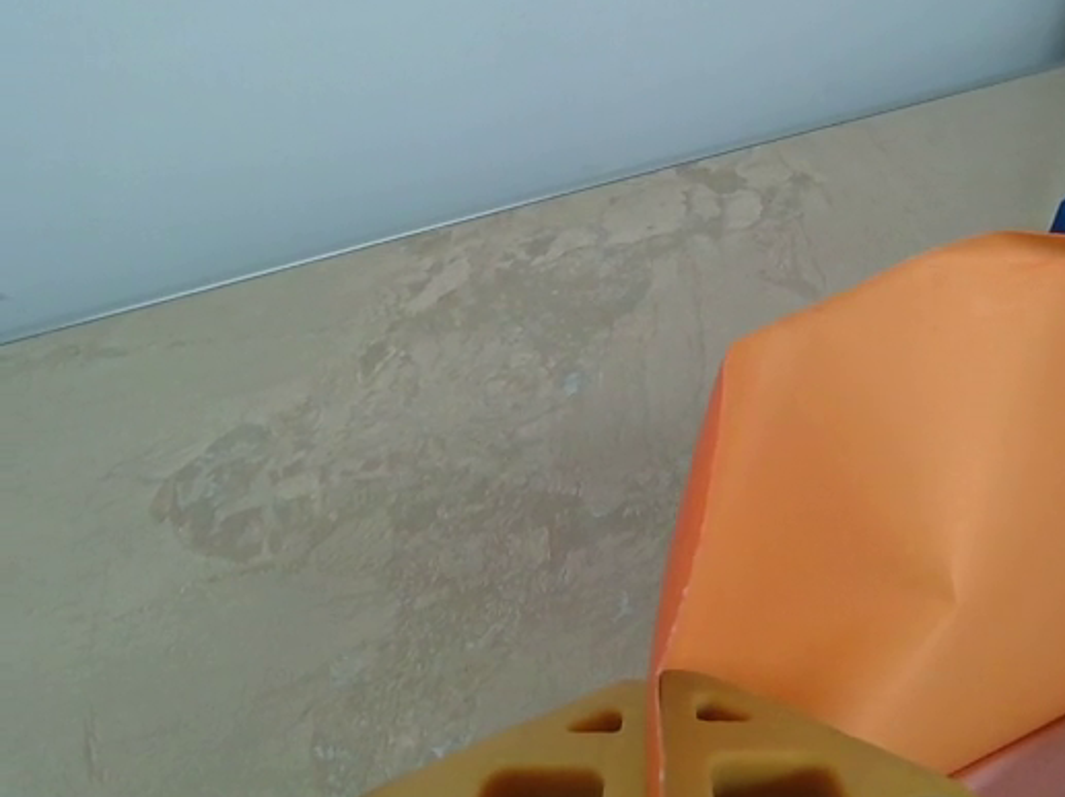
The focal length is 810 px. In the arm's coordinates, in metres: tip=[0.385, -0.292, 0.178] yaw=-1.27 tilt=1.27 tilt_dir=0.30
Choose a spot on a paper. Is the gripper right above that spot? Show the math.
Paper: at (969, 507)
Spot straight below the gripper: below the image
Gap right in the image ≈ 0.037 m
Gap up in the image ≈ 0.019 m
Image right, in the arm's axes = (cos(yaw), sin(yaw)) = (cos(-1.27), sin(-1.27)) = (0.296, -0.955)
Image up, in the arm's axes = (-sin(yaw), cos(yaw)) = (0.955, 0.296)
Move = gap right * image right + gap up * image up = 0.037 * (0.296, -0.955) + 0.019 * (0.955, 0.296) = (0.029, -0.030) m
Target = tip + move = (0.385, -0.292) + (0.029, -0.030) = (0.414, -0.322) m
Distance to move = sqrt(0.029^2 + (-0.030)^2) = 0.042 m
Lined up (within 0.02 m)? 0.042 >= 0.02, so no
